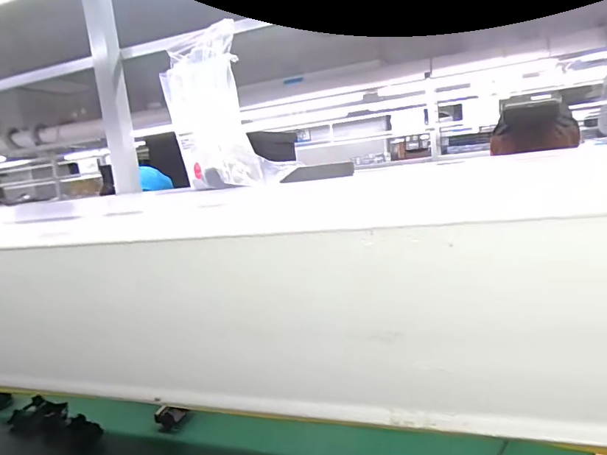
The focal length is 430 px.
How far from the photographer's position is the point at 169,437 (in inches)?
33.99

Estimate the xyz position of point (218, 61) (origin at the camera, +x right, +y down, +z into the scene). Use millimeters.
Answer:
(-120, -235, 613)

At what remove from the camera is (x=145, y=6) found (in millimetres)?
951

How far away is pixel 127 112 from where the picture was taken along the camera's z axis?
89.5 centimetres

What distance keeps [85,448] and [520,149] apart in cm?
103.8

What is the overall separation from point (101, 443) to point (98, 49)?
0.754 meters

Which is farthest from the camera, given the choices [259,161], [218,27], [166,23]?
[166,23]

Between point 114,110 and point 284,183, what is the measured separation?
19.12 inches

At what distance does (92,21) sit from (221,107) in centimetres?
40.8

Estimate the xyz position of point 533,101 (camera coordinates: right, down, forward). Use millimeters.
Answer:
(451, -246, 848)

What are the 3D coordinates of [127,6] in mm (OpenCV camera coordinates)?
(-367, -462, 904)

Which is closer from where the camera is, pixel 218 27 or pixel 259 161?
pixel 218 27

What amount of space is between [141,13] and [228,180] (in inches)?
24.60

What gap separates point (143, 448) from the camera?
2.903 feet

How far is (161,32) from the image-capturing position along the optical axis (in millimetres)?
1007

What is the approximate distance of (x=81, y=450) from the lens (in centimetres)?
80.3

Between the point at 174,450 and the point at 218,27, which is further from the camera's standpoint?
the point at 174,450

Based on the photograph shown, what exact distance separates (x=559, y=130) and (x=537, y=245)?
355 mm

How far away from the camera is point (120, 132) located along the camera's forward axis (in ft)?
2.876

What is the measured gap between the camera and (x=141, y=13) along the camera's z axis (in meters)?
0.943

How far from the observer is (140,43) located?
37.56 inches

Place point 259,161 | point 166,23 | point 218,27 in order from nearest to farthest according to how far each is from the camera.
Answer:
point 218,27 → point 259,161 → point 166,23

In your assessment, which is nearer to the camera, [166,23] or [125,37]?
[125,37]
